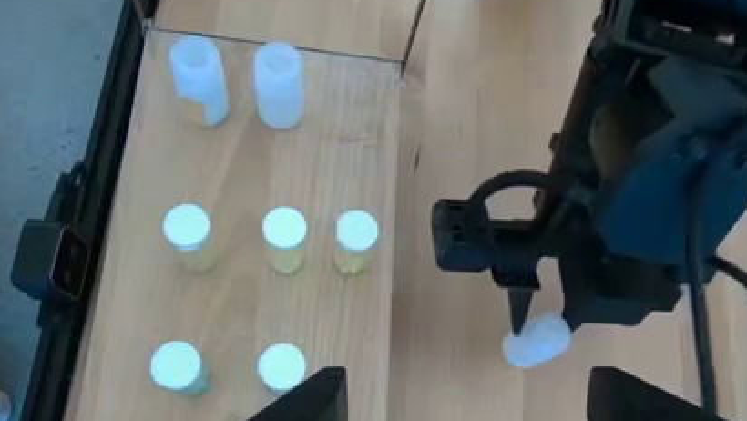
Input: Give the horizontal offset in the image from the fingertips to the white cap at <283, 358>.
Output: left: 7.9 cm
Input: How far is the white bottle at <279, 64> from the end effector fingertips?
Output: 34.2 cm
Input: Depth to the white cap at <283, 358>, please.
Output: 33.7 cm
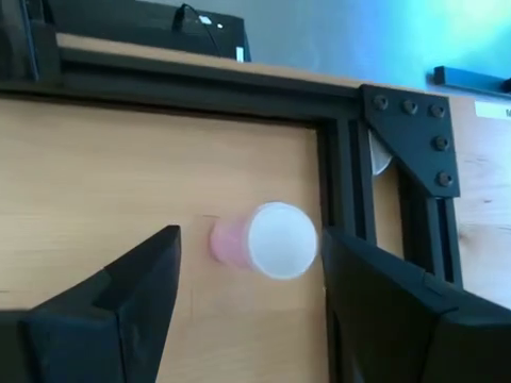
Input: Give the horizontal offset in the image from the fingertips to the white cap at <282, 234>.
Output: right: 1.2 cm
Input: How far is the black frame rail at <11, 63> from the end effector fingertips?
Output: 13.0 cm
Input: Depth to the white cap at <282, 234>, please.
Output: 12.4 cm
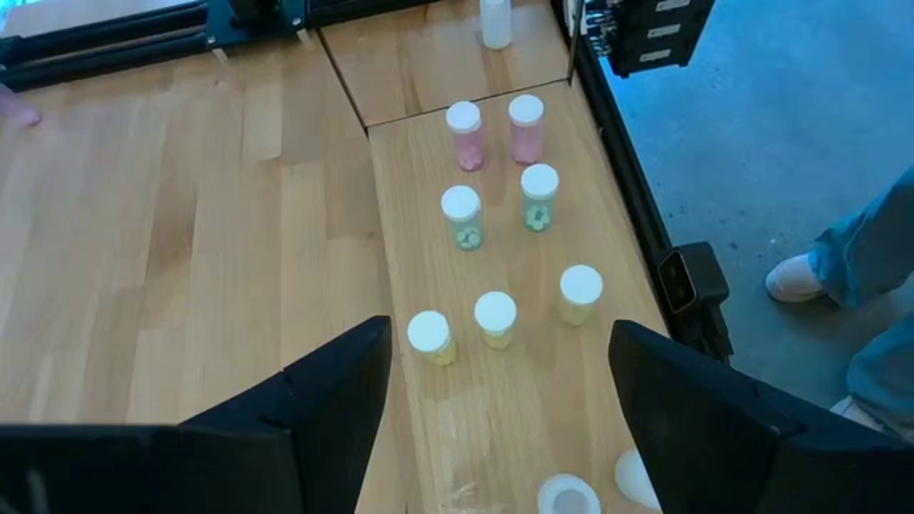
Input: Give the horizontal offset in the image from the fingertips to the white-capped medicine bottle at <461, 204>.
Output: left: 1.1 cm
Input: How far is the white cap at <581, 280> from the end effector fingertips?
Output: 19.8 cm
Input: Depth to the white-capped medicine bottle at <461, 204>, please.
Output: 32.8 cm
